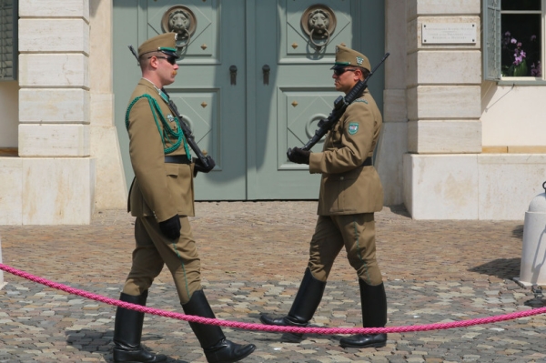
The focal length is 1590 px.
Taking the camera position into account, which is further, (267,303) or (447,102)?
(447,102)

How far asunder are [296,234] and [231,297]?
5274 millimetres

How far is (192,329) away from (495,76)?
10.9 meters

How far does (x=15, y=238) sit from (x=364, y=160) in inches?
295

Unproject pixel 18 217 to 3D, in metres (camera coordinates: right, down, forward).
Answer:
(-2.88, 0.41, 18.00)

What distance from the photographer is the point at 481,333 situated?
9.61 metres

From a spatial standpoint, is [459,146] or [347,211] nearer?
[347,211]

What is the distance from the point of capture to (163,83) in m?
8.78

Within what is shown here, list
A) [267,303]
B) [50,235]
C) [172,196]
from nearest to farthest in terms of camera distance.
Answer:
[172,196]
[267,303]
[50,235]

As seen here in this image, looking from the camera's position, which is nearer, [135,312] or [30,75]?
[135,312]

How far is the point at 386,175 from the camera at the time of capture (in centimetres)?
1975

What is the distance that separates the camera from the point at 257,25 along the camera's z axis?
65.5ft

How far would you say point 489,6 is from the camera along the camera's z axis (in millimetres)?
18761

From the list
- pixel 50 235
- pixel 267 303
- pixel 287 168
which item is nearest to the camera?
pixel 267 303

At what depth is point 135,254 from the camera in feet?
28.8

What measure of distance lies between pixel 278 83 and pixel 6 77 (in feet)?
11.4

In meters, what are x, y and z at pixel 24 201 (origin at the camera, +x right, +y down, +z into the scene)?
(-2.81, 0.23, 17.97)

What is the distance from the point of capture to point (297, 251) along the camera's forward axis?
48.6 feet

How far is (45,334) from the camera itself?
377 inches

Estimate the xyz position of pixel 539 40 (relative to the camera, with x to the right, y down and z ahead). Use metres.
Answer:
(3.31, -1.76, 19.81)

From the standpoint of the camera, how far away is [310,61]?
65.7 feet

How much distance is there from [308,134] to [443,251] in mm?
5532

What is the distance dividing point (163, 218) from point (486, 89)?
11911 mm
